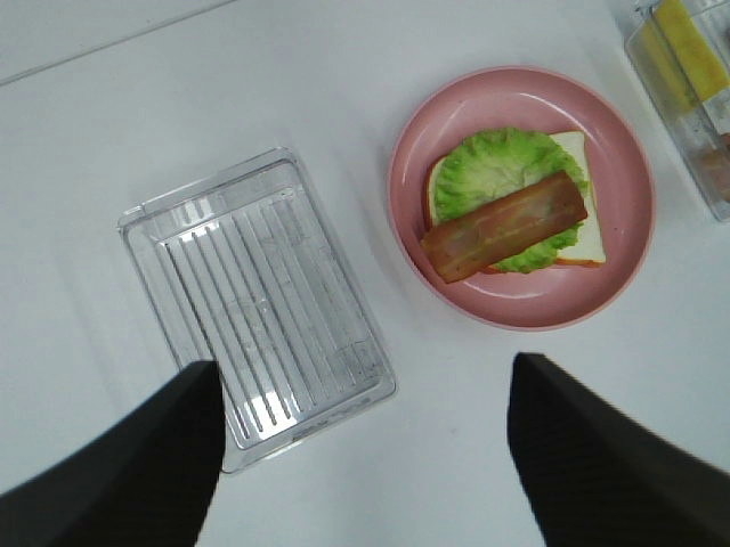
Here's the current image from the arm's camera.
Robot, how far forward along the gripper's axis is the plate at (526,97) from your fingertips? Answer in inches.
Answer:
Looks like 14.8 inches.
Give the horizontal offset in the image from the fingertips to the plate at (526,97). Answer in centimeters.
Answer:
Best guess: 14.0 centimeters right.
